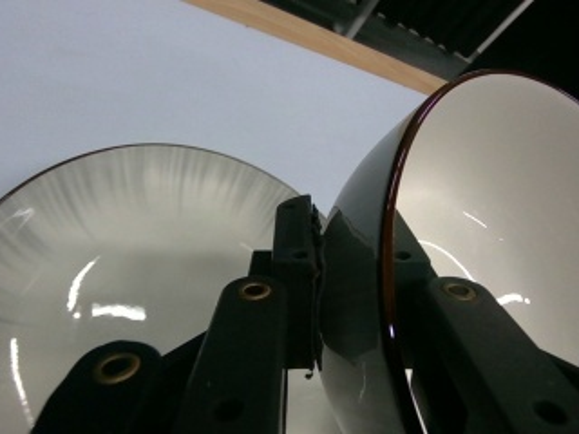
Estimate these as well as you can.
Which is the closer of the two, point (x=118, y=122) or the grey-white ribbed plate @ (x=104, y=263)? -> Pretty sure it's the grey-white ribbed plate @ (x=104, y=263).
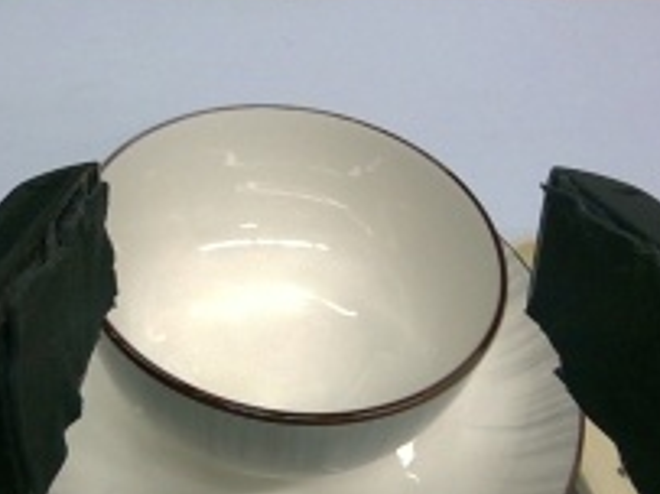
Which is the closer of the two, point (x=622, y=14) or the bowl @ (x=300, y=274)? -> Pretty sure it's the bowl @ (x=300, y=274).
